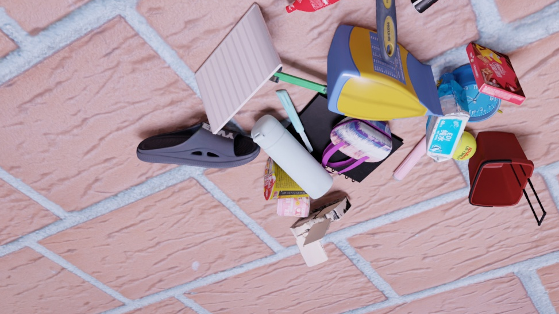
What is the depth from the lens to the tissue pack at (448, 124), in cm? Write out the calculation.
Opposite edges: (459, 84), (435, 161)
Physical span parallel to the image plane ≈ 15.4 cm
Span in the image = √((459 − 435)² + (161 − 84)²) = 81 px
Focal length ≈ 530 px
Distance = focal length × physical span / span in the image = 530 × 15.4 / 81 = 100.8 cm
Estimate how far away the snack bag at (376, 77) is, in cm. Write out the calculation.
Opposite edges: (327, 80), (435, 81)
Physical span parallel to the image plane ≈ 19.8 cm
Span in the image = √((435 − 327)² + (81 − 80)²) = 108 px
Distance = focal length × physical span / span in the image = 530 × 19.8 / 108 = 97.2 cm
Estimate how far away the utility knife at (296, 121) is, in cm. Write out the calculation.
Opposite edges: (280, 89), (312, 152)
Physical span parallel to the image plane ≈ 14.8 cm
Span in the image = √((312 − 280)² + (152 − 89)²) = 71 px
Distance = focal length × physical span / span in the image = 530 × 14.8 / 71 = 110.5 cm
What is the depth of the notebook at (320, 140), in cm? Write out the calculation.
Opposite edges: (298, 112), (382, 163)
Physical span parallel to the image plane ≈ 21.7 cm
Span in the image = √((382 − 298)² + (163 − 112)²) = 98 px
Distance = focal length × physical span / span in the image = 530 × 21.7 / 98 = 117.4 cm
